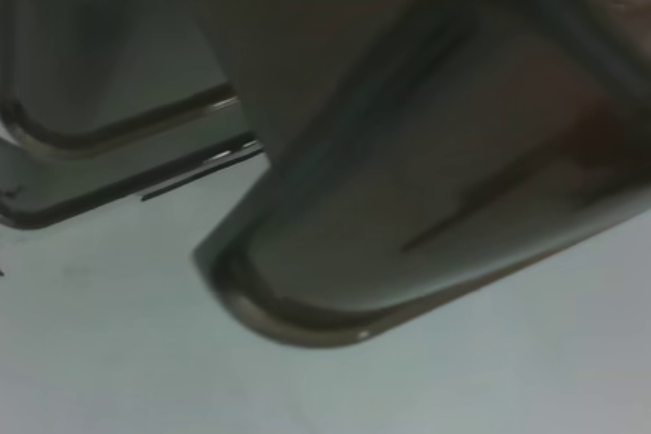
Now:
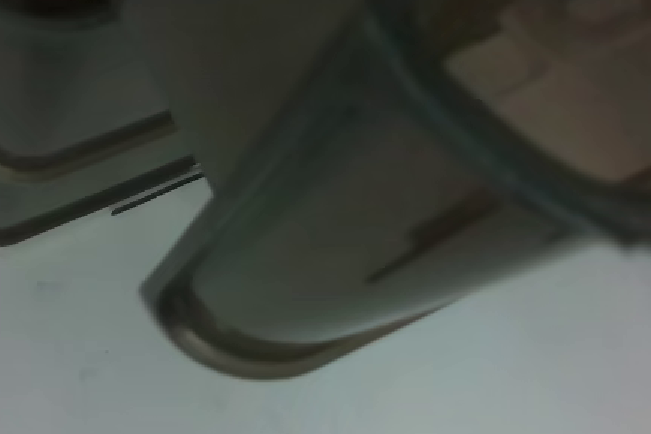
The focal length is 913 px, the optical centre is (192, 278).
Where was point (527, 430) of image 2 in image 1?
[556, 429]
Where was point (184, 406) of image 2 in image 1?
[211, 395]
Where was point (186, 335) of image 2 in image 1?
[240, 301]
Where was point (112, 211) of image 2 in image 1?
[142, 197]
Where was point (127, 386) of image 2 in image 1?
[154, 374]
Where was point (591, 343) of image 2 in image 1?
[623, 343]
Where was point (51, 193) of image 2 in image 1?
[85, 176]
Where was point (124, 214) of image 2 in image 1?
[153, 201]
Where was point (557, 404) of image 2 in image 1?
[587, 404]
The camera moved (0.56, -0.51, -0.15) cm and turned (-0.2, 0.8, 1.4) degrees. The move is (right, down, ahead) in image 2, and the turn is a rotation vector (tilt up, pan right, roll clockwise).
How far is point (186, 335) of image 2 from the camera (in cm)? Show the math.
In image 1: (240, 301)
Lens distortion: small
With the camera's turn undone = (240, 301) rotated by (0.2, -0.8, -1.4) degrees = (228, 297)
Parallax in x = 228 - 186 = 42 px
Pixels from centre = 228 - 192 = 36 px
Depth = (focal length * move right - pixels from centre * move ahead) / parallax = (913 * 0.56 - 36 * (-0.15)) / 42 = (511.28 - (-5.4)) / 42 = 516.68 / 42 = 12.3 cm
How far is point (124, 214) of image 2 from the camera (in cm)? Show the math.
In image 1: (153, 201)
Lens distortion: small
With the camera's turn undone = (153, 201) rotated by (0.2, -0.8, -1.4) degrees = (138, 199)
Parallax in y = 199 - 214 = -15 px
Pixels from centre = 199 - 278 = -79 px
Depth = (focal length * move down - pixels from centre * move ahead) / parallax = (913 * (-0.51) - (-79) * (-0.15)) / (-15) = (-465.63 - 11.85) / (-15) = -477.48 / (-15) = 31.8 cm
